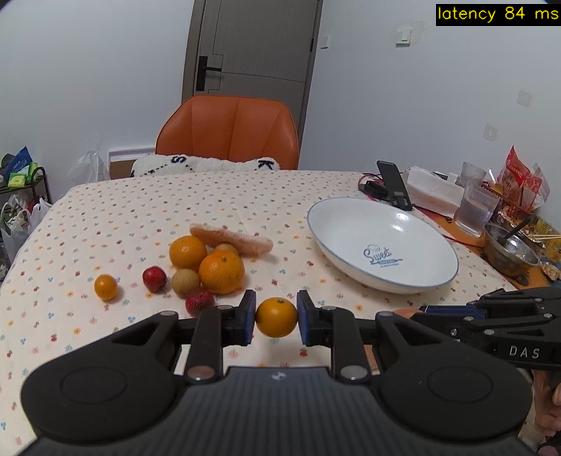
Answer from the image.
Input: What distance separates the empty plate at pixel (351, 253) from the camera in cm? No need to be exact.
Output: 32
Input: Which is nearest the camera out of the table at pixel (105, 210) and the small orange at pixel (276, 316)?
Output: small orange
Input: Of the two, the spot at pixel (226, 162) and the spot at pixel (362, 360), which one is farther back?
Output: spot at pixel (226, 162)
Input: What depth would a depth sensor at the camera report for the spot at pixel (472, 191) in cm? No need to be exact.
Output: 43
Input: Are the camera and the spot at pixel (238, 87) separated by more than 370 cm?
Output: no
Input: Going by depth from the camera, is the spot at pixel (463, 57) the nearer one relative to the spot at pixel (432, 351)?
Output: no
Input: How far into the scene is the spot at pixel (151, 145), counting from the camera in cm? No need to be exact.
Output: 150
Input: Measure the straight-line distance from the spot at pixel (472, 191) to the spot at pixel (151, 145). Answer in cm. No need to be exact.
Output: 170
